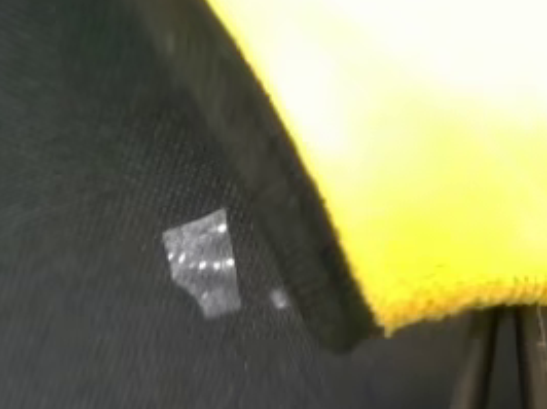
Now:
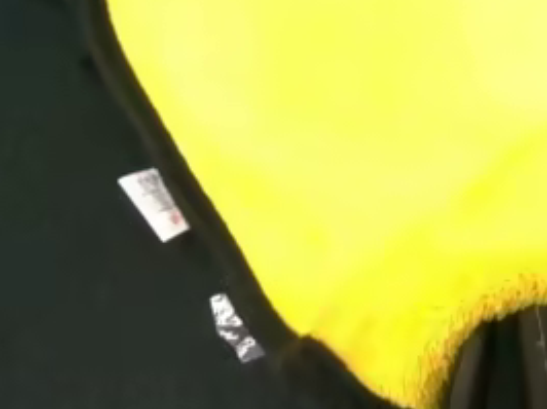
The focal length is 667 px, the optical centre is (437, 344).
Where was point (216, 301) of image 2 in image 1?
[172, 238]
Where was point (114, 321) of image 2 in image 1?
[36, 260]
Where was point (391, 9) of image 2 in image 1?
out of view
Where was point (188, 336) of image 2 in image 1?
[136, 282]
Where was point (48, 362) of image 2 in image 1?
out of view
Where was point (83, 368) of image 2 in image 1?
out of view
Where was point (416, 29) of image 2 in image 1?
out of view
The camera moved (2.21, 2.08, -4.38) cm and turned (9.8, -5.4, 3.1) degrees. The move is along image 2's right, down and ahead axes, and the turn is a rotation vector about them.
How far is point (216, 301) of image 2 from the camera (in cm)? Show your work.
Same point in image 1: (172, 238)
Lens distortion: small
With the camera's turn undone = (172, 238) rotated by (-9.8, 5.4, -3.1) degrees = (243, 367)
Disparity in y = 367 - 301 = 66 px
Pixels from centre = 367 - 344 = 23 px
Depth = (focal length * move down - pixels from centre * move ahead) / disparity = (667 * 2.08 - 23 * (-4.38)) / 66 = (1387.36 - (-100.74)) / 66 = 1488.1 / 66 = 22.5 cm
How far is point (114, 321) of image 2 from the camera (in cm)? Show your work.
Same point in image 1: (36, 260)
Lens distortion: small
With the camera's turn undone = (36, 260) rotated by (-9.8, 5.4, -3.1) degrees = (118, 395)
Disparity in y = 395 - 321 = 74 px
Pixels from centre = 395 - 344 = 51 px
Depth = (focal length * move down - pixels from centre * move ahead) / disparity = (667 * 2.08 - 51 * (-4.38)) / 74 = (1387.36 - (-223.38)) / 74 = 1610.74 / 74 = 21.8 cm
